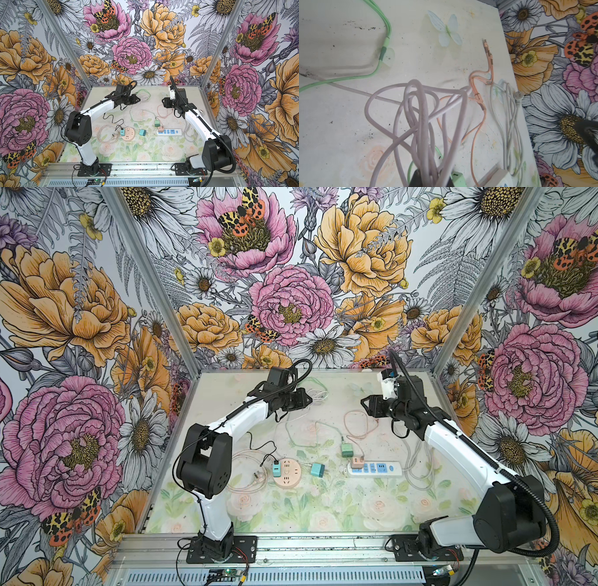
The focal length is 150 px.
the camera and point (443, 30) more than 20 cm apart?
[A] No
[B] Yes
[B]
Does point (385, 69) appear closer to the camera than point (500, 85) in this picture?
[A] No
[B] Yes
[B]
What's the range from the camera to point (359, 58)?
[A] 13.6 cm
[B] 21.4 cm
[B]
